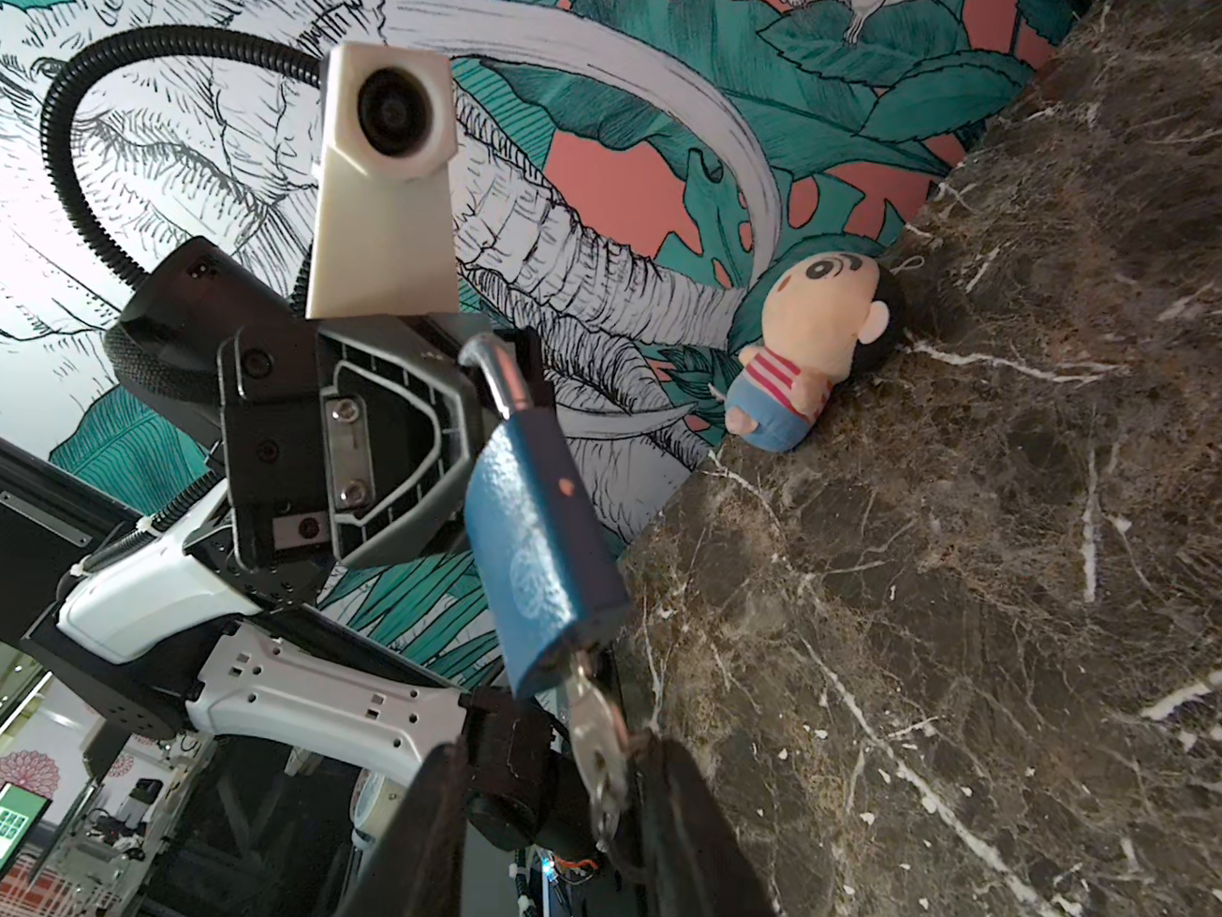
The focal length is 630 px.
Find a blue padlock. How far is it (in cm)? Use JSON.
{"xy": [559, 600], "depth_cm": 9.2}
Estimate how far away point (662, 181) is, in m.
0.637
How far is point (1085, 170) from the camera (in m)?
0.461
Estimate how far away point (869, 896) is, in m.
0.327
